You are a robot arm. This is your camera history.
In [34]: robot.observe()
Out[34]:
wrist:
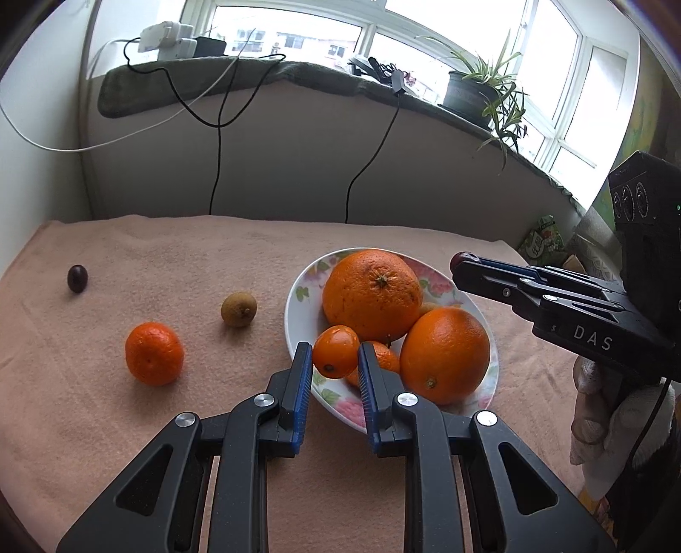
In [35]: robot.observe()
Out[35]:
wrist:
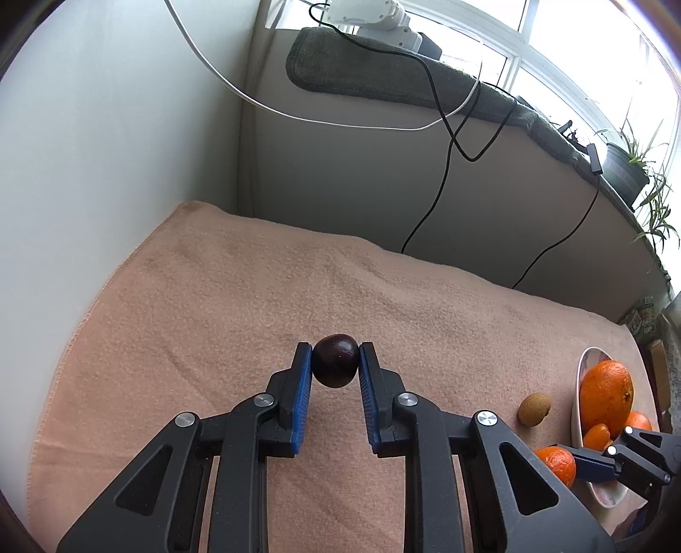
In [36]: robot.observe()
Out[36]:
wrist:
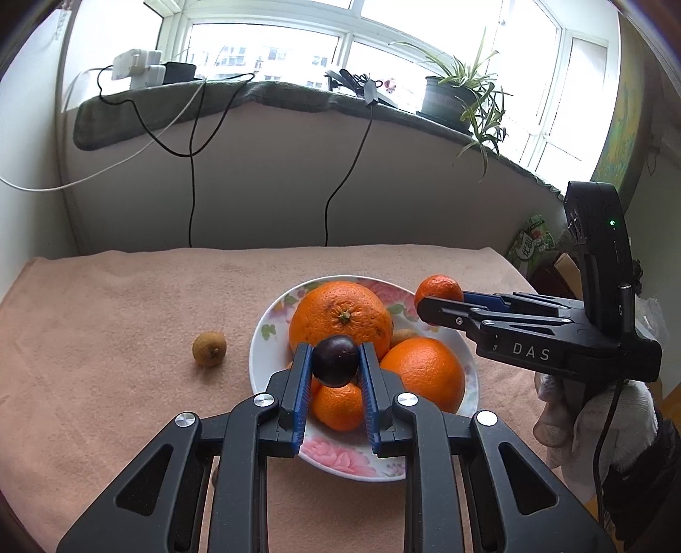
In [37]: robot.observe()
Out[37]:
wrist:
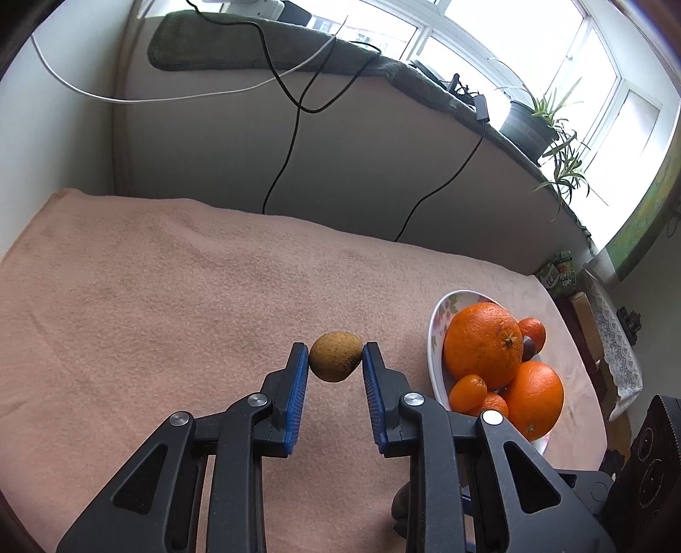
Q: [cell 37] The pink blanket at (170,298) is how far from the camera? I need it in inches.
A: The pink blanket at (170,298) sits about 5.8 inches away.
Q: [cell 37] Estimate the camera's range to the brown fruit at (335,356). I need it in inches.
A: About 4.5 inches from the camera.
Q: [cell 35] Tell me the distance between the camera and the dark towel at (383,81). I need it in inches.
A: Depth: 9.1 inches.
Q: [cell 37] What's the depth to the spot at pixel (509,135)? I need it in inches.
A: Maybe 17.1 inches.
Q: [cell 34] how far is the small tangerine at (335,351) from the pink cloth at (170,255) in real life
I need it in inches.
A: Roughly 7.7 inches in a straight line.
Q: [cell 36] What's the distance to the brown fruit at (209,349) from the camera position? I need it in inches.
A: It's roughly 6.6 inches from the lens.
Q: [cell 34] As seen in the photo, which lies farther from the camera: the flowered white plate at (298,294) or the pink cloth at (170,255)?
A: The pink cloth is further.
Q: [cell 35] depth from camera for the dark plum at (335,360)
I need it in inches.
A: It's 4.3 inches away.
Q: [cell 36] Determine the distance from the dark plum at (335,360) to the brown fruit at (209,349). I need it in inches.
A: I get 4.3 inches.
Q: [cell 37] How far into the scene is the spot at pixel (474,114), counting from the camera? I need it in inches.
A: 12.2 inches from the camera.
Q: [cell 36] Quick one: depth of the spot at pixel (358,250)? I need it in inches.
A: Somewhere near 13.5 inches.
